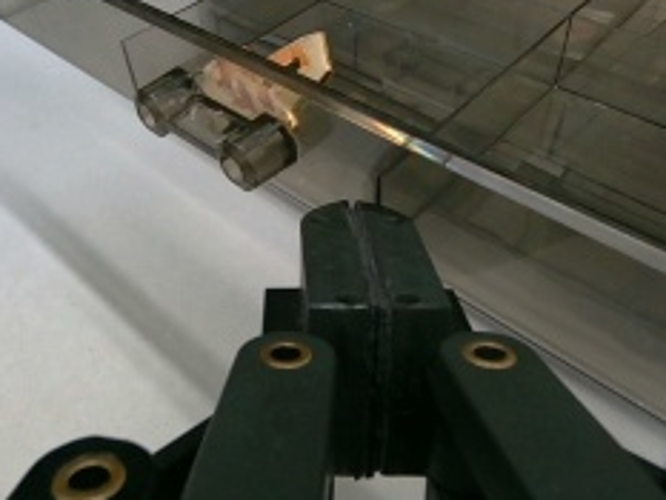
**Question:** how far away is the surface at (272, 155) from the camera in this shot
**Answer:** Looks like 96 millimeters.

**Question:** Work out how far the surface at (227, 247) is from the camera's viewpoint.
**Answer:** Estimated at 204 millimeters.

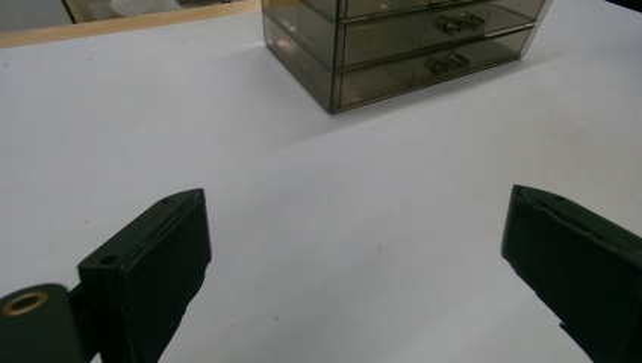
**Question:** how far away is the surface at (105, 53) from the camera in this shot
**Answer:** Looks like 310 millimeters.

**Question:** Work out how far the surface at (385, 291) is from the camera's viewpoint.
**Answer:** Estimated at 166 millimeters.

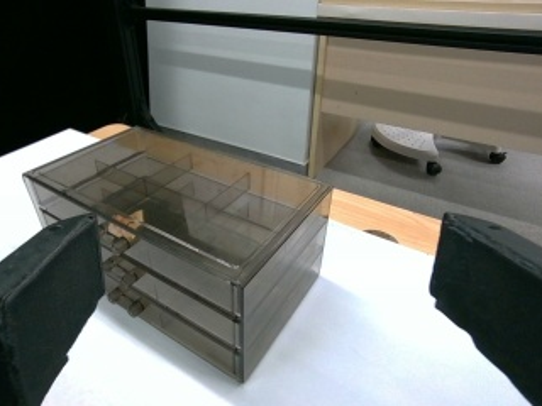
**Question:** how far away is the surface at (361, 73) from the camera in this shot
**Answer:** Looks like 1385 millimeters.

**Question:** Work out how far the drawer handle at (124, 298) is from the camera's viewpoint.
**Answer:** Estimated at 300 millimeters.

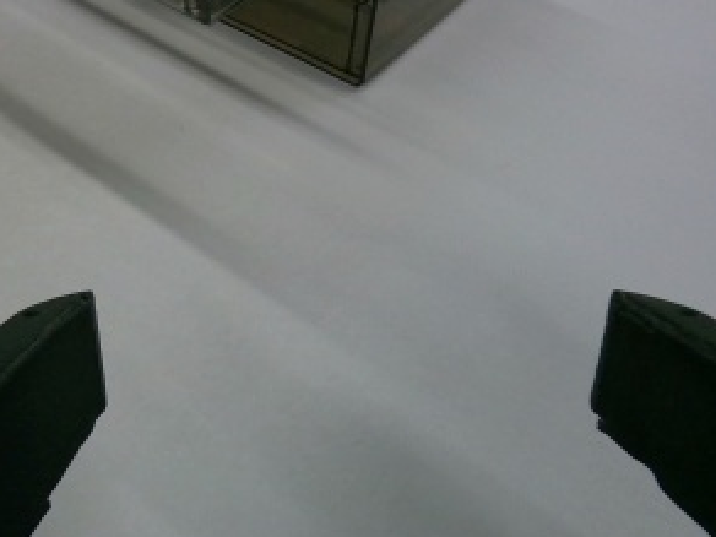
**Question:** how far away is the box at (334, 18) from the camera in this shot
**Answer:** Looks like 208 millimeters.

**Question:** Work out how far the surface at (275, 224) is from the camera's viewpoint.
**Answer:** Estimated at 176 millimeters.

